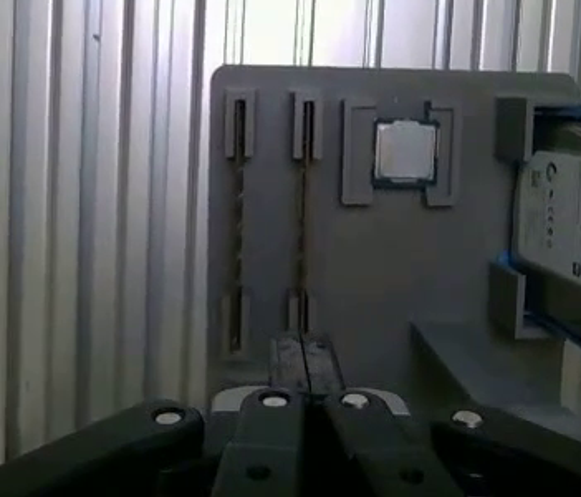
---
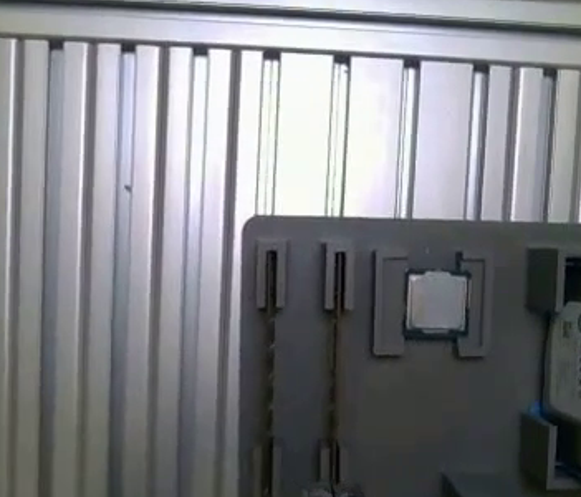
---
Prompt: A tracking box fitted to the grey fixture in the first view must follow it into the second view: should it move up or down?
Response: Down.

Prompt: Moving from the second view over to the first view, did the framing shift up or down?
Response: Down.

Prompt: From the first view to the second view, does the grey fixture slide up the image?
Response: No.

